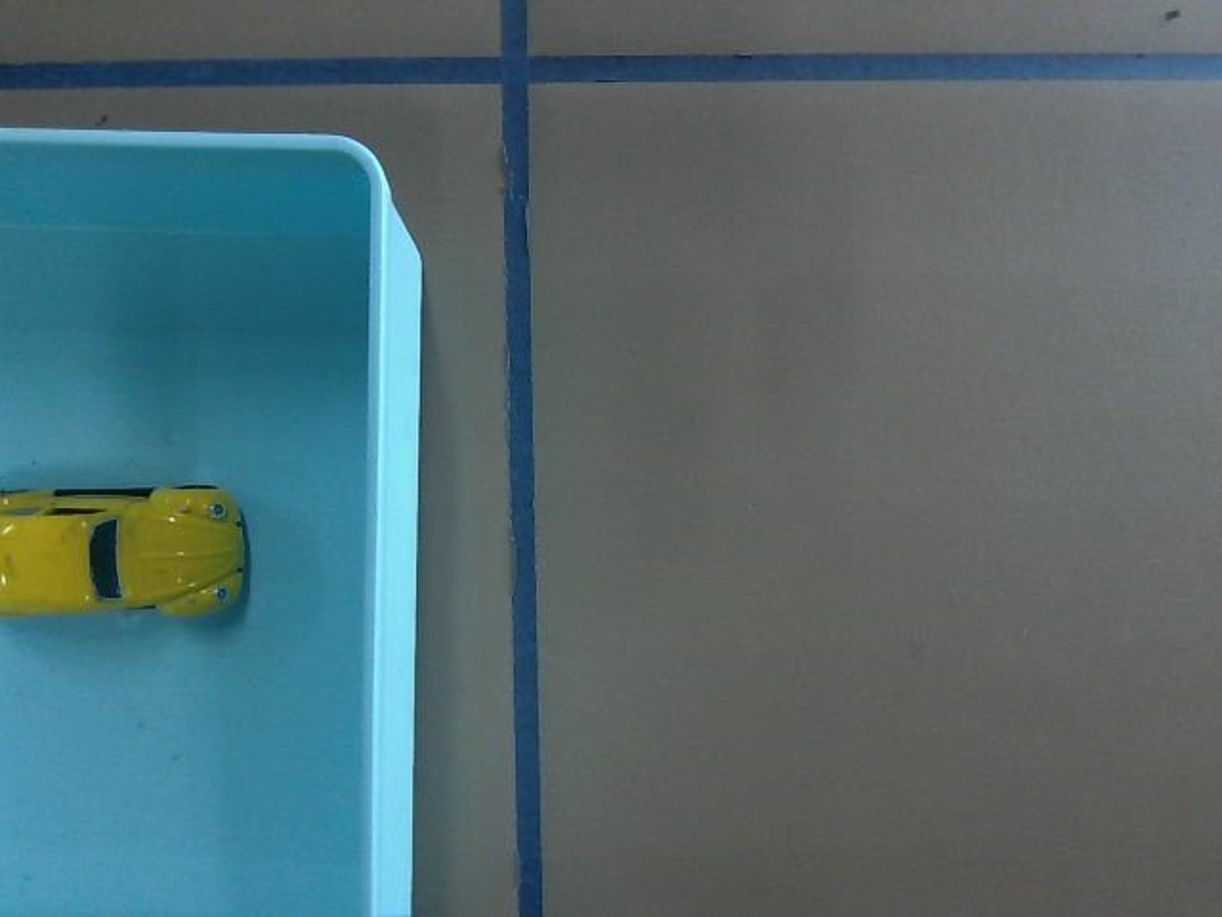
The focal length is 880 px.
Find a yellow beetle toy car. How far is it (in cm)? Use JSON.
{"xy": [119, 553], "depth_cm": 32.4}
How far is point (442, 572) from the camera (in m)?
0.36
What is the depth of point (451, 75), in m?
0.35
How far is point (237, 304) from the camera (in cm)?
35.1
